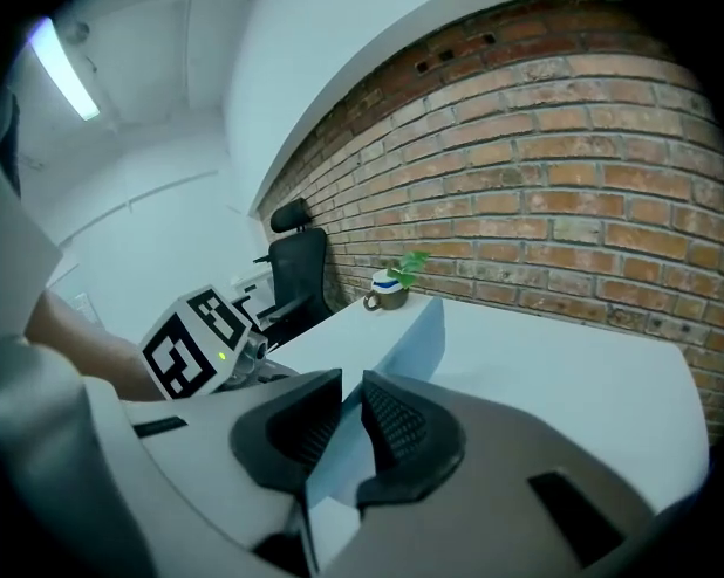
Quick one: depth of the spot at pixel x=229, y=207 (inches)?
Roughly 71.9 inches.
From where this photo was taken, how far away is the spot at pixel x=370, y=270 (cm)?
The depth is 80.9 centimeters.
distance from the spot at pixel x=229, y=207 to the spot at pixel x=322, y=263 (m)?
Around 1.948 meters, point to point.
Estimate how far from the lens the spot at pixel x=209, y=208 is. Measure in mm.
1668 millimeters or so.
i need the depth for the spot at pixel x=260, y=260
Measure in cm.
The spot at pixel x=260, y=260 sits about 199.0 centimeters away.
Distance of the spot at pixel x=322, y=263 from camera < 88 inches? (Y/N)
Y
